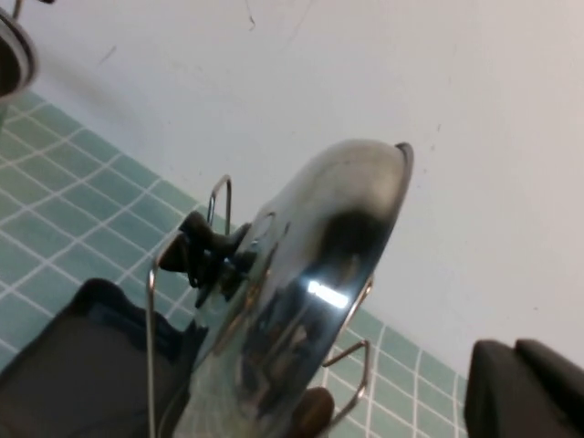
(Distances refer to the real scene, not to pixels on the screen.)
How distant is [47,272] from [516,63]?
41.3 cm

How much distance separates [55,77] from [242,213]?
0.242 m

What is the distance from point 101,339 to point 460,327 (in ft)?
1.296

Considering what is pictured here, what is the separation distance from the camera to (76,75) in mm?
579

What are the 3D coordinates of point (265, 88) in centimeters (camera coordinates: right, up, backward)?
(-2.3, 13.8, -53.8)

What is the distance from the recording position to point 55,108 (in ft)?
1.963

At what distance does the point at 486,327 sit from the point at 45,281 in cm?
45.2

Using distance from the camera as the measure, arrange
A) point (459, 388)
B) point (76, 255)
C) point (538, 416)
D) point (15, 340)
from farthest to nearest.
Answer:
1. point (459, 388)
2. point (76, 255)
3. point (15, 340)
4. point (538, 416)

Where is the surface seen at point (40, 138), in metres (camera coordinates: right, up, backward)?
(-0.245, 0.091, -0.547)

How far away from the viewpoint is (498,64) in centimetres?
47.0

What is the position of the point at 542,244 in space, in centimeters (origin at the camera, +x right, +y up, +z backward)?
(24.8, -1.3, -54.7)

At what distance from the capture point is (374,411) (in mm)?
518

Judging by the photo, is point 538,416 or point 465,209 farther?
point 465,209

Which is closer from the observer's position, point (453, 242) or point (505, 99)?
point (505, 99)

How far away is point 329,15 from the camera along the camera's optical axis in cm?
49.3

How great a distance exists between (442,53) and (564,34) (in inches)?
3.77

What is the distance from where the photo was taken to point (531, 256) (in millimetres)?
557

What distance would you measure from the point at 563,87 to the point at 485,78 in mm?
64

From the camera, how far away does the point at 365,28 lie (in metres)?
0.487

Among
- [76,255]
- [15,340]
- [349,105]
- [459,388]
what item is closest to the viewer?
[15,340]

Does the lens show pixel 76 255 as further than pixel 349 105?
No

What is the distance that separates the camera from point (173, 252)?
0.302 m

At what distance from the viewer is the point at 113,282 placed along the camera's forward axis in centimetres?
45.2
